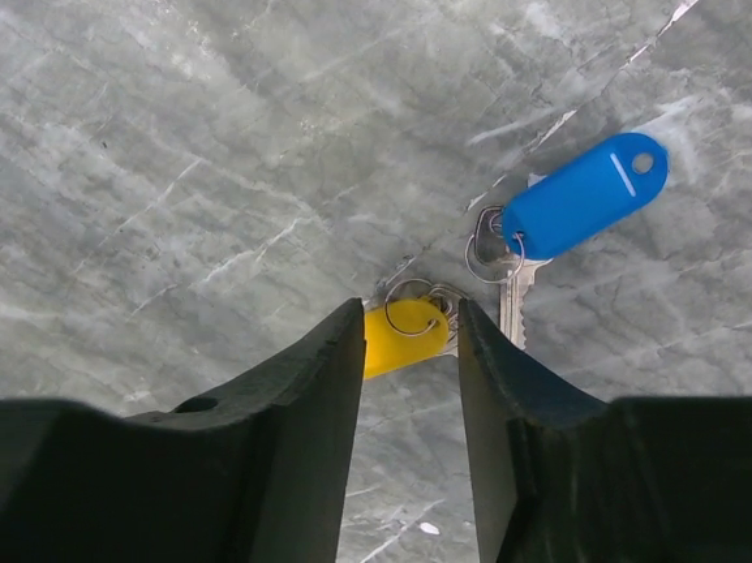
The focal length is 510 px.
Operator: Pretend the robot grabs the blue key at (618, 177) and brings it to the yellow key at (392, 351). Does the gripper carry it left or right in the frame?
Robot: Left.
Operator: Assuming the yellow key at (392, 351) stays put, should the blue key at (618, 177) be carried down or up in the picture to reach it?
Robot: Down.
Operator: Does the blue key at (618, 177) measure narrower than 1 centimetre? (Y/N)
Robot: N.
